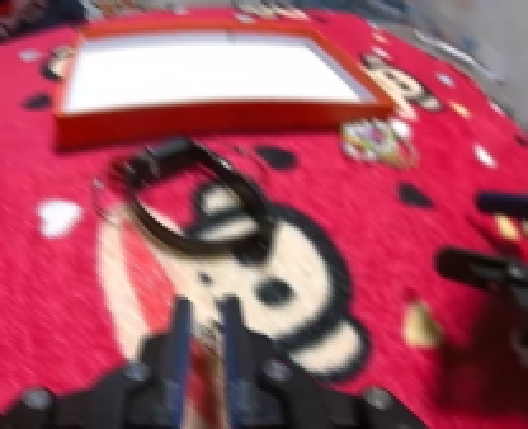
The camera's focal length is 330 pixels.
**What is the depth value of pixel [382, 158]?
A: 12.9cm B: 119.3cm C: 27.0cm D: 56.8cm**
C

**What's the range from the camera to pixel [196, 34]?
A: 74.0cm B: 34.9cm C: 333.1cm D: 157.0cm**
B

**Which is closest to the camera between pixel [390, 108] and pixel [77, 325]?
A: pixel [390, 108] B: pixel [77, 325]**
B

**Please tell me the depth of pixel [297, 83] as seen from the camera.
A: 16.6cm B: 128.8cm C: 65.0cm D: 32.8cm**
D

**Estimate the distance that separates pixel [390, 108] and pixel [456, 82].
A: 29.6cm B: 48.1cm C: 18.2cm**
A

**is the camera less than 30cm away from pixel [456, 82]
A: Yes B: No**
B

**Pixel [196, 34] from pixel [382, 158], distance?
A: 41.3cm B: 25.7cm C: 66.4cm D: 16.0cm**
B

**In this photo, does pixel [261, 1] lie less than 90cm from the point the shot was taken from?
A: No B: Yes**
A

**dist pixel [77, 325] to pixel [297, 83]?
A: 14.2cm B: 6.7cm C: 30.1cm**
C

